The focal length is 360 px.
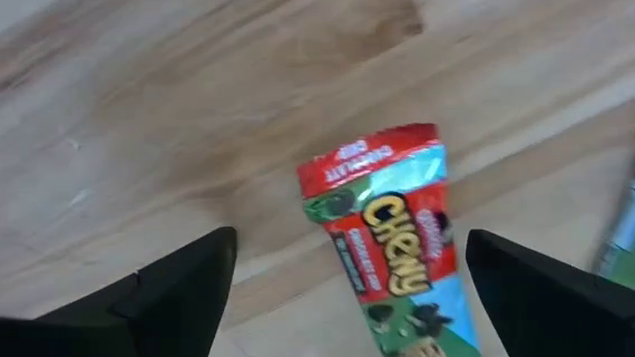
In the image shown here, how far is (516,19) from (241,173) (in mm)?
78

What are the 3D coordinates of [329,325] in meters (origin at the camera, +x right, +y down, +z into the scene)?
(0.004, 0.052, 0.127)

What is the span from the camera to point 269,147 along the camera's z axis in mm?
95

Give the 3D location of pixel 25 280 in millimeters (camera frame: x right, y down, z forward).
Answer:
(-87, 30, 107)

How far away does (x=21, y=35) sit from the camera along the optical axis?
78mm

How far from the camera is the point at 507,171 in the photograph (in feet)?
0.343

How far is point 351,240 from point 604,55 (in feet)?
0.266

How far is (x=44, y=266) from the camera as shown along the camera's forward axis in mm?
105

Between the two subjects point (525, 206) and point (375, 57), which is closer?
point (375, 57)

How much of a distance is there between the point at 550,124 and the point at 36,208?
142mm

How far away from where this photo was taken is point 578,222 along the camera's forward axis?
0.380 feet

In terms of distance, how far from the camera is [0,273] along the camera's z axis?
10.5cm

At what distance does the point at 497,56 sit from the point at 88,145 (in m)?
0.104

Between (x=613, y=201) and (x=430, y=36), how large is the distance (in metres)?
0.084

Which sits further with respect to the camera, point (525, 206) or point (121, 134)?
point (525, 206)

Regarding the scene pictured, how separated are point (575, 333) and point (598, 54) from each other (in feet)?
0.229

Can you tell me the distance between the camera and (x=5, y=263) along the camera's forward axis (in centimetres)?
10.4

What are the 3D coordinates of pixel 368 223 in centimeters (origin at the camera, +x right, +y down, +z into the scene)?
(1.3, 1.2, 9.3)

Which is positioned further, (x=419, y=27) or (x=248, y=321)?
(x=248, y=321)

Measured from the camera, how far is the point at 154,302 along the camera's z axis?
63 millimetres

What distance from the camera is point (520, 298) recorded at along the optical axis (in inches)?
3.28
